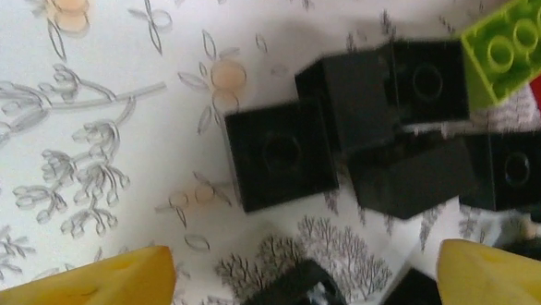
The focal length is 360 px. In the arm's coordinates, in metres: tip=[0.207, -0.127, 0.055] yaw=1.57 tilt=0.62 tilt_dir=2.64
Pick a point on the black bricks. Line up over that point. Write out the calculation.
Black bricks: pixel (282, 154)
Where the gripper would land: (268, 230)
Error right in the picture: about 0.001 m
Error up in the picture: about 0.028 m
Picture right, in the arm's axes = (cos(yaw), sin(yaw)) = (cos(1.57), sin(1.57)) = (0.001, 1.000)
Picture up, in the arm's axes = (-sin(yaw), cos(yaw)) = (-1.000, 0.001)
Move = error right * picture right + error up * picture up = 0.001 * (0.001, 1.000) + 0.028 * (-1.000, 0.001) = (-0.028, 0.001) m
Target = tip + move = (0.207, -0.127) + (-0.028, 0.001) = (0.179, -0.126) m
Length of the move = sqrt((-0.028)^2 + 0.001^2) = 0.028 m
Lined up already (within 0.02 m)? 0.028 >= 0.02, so no
